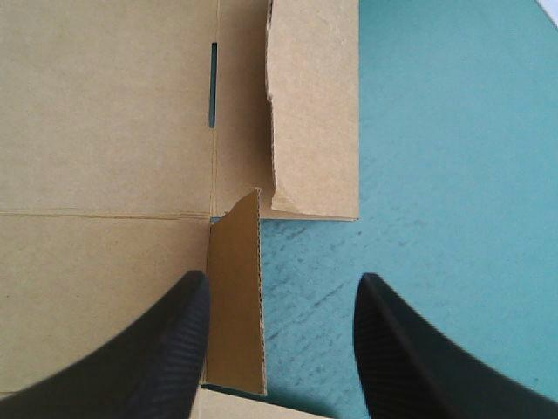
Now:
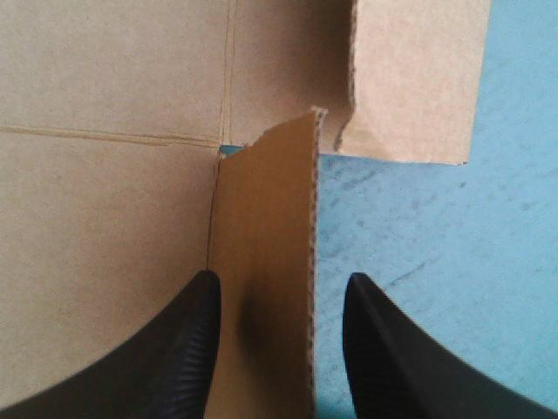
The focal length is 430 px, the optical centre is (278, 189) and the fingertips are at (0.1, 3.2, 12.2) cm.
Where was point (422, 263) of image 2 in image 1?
[341, 284]
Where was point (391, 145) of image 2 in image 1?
[299, 205]
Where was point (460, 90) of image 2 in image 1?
[342, 177]
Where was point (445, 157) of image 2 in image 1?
[337, 213]
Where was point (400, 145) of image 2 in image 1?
[305, 205]
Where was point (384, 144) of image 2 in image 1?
[295, 204]
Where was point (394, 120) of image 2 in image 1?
[299, 193]
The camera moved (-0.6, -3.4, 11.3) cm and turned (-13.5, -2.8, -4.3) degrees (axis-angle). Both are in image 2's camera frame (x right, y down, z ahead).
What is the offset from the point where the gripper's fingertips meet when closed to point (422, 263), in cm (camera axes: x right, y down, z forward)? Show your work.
Match in image 1: (341, 284)
Lens distortion: small
Without the rotation = (341, 284) rotated by (13.5, 2.8, 4.3) degrees = (357, 187)
Shift in y = 187 - 263 = -76 px
Pixels from centre = 187 - 189 = -2 px
Depth = (focal length × move down - pixels from centre × move ahead) / shift = (430 × (-3.4) - (-2) × 11.3) / (-76) = (-1462 - (-22.6)) / (-76) = -1439.4 / (-76) = 18.9 cm
Right of the camera = (x - centre x) × depth / focal length = (422 - 278) × 18.9 / 430 = 6.3 cm
Down from the camera = (y - centre y) × depth / focal length = (263 - 189) × 18.9 / 430 = 3.3 cm
From the fingertips = (right, down, depth) - fingertips = (6.3, 3.3, 18.9) - (0.1, 3.2, 12.2) = (6.2, 0.1, 6.7) cm
Between the fingers? no
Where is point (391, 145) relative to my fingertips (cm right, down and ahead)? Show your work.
Match in image 1: (299, 205)
Lens distortion: small
Without the rotation = (299, 205) rotated by (13.5, 2.8, 4.3) degrees = (323, 105)
Shift in x = 323 - 391 = -68 px
Pixels from centre = 323 - 278 = 45 px
Depth = (focal length × move right - pixels from centre × move ahead) / shift = (430 × (-0.6) - 45 × 11.3) / (-68) = (-258 - 508.5) / (-68) = -766.5 / (-68) = 11.3 cm
Right of the camera = (x - centre x) × depth / focal length = (391 - 278) × 11.3 / 430 = 3.0 cm
Down from the camera = (y - centre y) × depth / focal length = (145 - 189) × 11.3 / 430 = -1.2 cm
From the fingertips = (right, down, depth) - fingertips = (3.0, -1.2, 11.3) - (0.1, 3.2, 12.2) = (2.9, -4.4, -0.9) cm
Between the fingers? no
